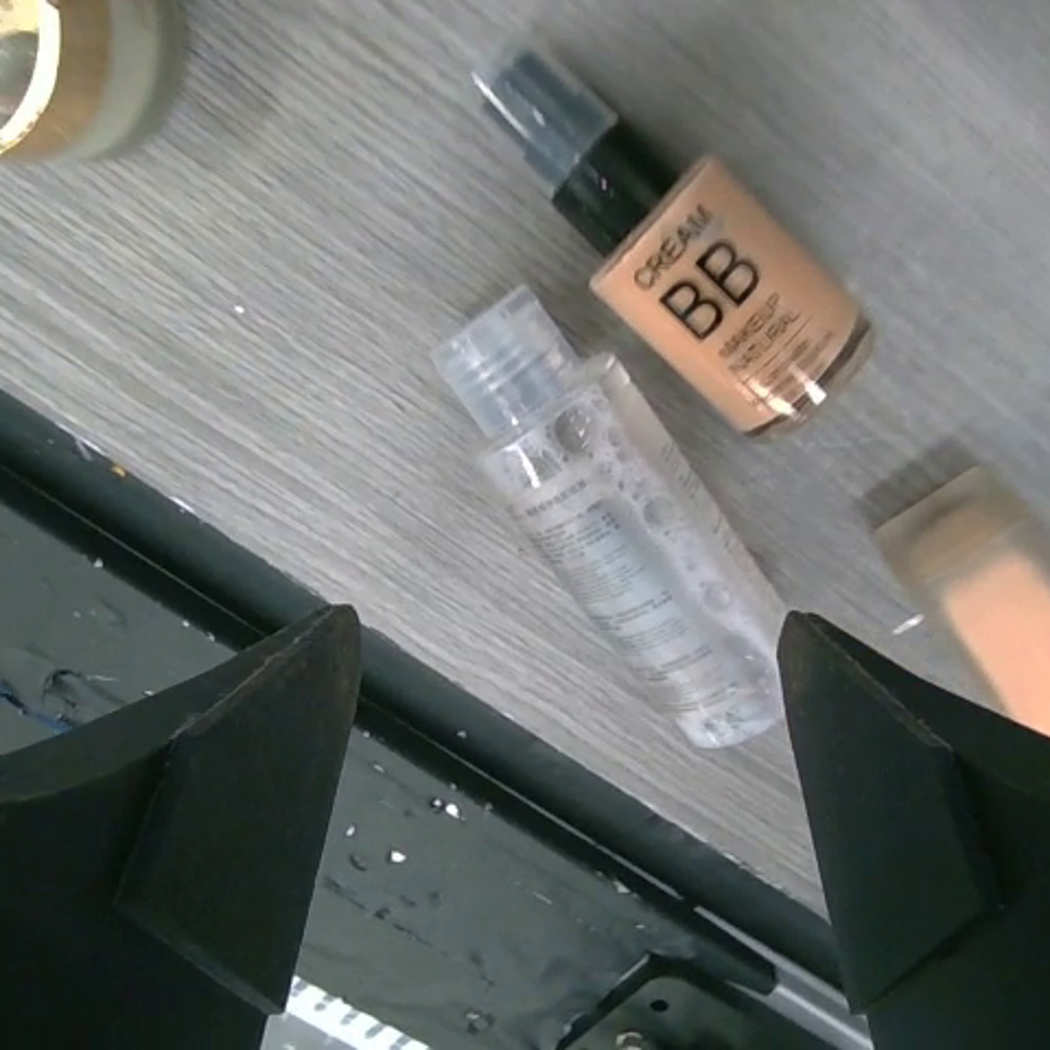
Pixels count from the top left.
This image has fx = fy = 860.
(1) How far off is the BB cream bottle from whoever took this picture, in meters? Roughly is fine. Tell me briefly.
Solution: From where the picture was taken, the BB cream bottle is about 0.17 m away.
(2) Is the breadth of the BB cream bottle smaller than 0.08 m? (Y/N)
Solution: Y
(3) length the BB cream bottle please
I need it in meters. Roughly is fine. Tell me briefly.
Solution: End to end, the BB cream bottle spans about 0.09 m.
